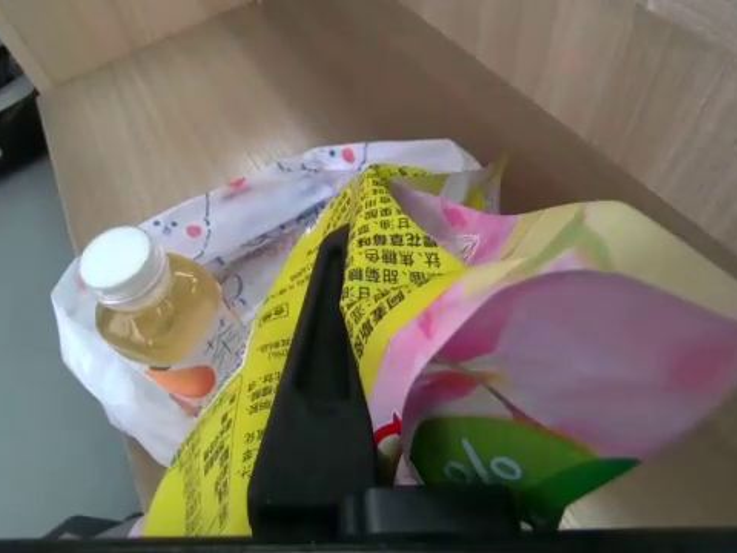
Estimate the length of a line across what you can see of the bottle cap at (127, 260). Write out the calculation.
Real size: about 3.7 cm
Edge pixels: (88, 287), (154, 242)
Size in the image = sqrt((154 - 88)^2 + (287 - 242)^2) = 80 px
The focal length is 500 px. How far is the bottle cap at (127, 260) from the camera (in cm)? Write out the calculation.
Depth = focal length * real size / size in the image = 500 * 3.7 / 80 = 23.1 cm
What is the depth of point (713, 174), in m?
0.361
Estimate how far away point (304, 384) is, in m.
0.082
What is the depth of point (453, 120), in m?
0.542
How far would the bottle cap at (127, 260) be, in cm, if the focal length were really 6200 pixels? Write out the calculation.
Depth = focal length * real size / size in the image = 6200 * 3.7 / 80 = 286.8 cm
